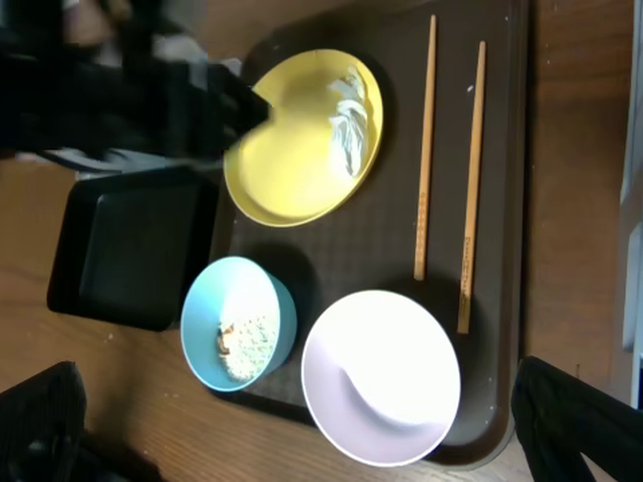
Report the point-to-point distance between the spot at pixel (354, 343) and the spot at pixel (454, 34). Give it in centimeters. 27.8 cm.
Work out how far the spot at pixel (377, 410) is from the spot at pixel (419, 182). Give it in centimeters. 18.7 cm.
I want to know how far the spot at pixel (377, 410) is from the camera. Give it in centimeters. 34.8 cm.
